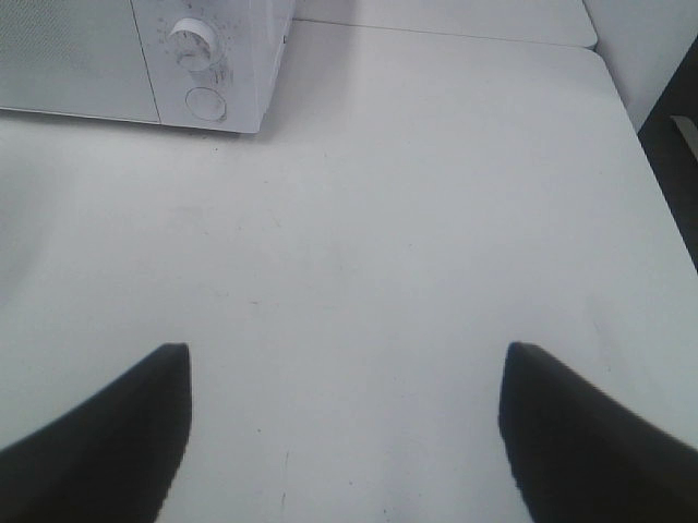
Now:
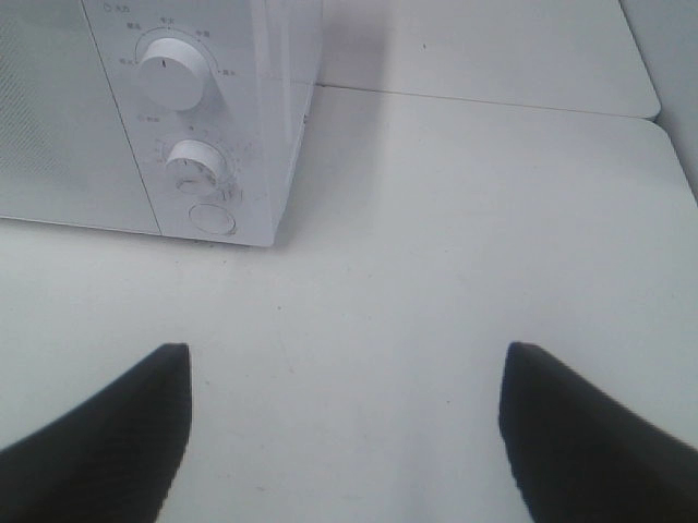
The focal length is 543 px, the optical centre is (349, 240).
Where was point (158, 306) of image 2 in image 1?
[160, 180]
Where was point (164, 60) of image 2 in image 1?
out of view
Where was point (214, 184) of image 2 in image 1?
[209, 58]
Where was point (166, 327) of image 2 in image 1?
[168, 195]
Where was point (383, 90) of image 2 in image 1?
[353, 24]
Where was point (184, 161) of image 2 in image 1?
[184, 34]
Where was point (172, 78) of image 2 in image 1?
out of view
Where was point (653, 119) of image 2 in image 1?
[592, 48]
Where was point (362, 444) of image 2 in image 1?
[338, 275]
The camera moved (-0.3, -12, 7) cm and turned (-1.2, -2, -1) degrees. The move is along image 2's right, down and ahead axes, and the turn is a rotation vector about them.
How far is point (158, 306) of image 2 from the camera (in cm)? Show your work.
In image 1: (160, 180)
Lens distortion: small
Corrected for the turn = (160, 180) rotated by (1.2, 2, 1) degrees = (182, 166)
Disparity in y = 166 - 306 = -140 px
Pixels from centre = 166 - 240 = -74 px
Depth = (focal length * move down - pixels from centre * move ahead) / disparity = (543 * (-12) - (-74) * 7) / (-140) = (-6516 - (-518)) / (-140) = -5998 / (-140) = 42.8 cm
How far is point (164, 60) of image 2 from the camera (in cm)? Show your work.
In image 1: out of view, so can't triangulate
Depth ~ 29.7 cm
